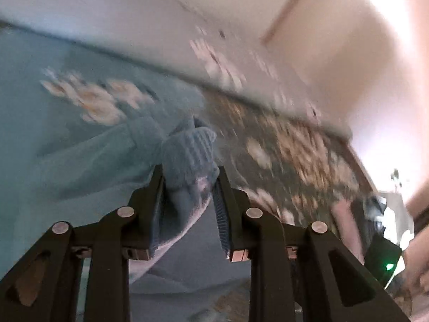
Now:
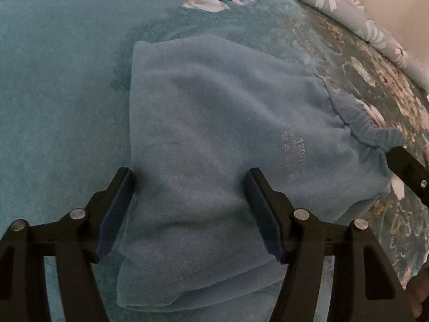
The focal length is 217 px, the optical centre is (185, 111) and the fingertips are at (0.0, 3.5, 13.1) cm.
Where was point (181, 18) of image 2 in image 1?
[78, 134]
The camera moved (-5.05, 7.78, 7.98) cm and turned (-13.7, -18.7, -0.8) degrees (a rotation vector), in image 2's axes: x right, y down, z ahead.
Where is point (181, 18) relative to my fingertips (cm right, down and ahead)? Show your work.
Same point in image 1: (78, 134)
Lens distortion: too large to triangulate
Depth by eye ≈ 26.5 cm
Right of the camera ≈ -0.6 cm
Down from the camera ≈ -12.2 cm
Offset = (right, down, depth) − fingertips = (-0.6, -12.2, 26.5) − (0.0, 3.5, 13.1) = (-0.6, -15.7, 13.4) cm
Between the fingers? no
